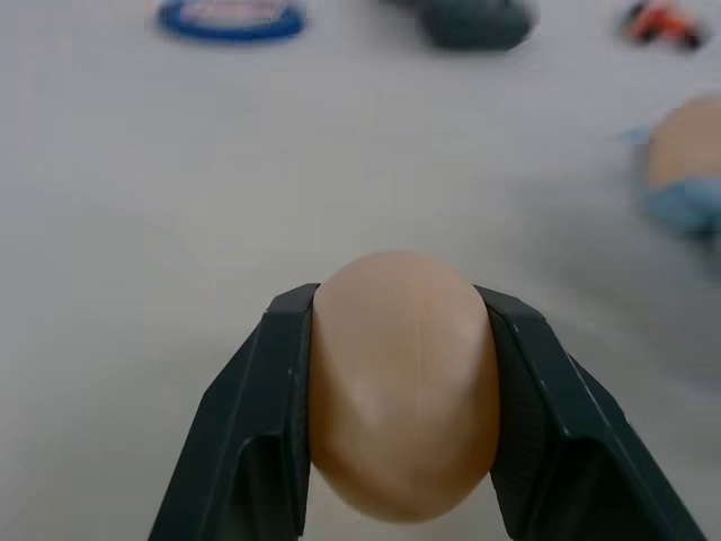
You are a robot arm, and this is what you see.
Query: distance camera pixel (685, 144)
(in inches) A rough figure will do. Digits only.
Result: 7
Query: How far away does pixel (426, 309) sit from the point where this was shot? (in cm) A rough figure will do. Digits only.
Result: 8
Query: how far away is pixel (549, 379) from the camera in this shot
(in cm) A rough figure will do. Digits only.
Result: 6
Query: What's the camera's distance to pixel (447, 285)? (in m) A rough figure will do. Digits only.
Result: 0.08
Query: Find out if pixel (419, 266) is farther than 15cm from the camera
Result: Nope.
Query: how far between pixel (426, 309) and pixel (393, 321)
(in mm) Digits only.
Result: 6
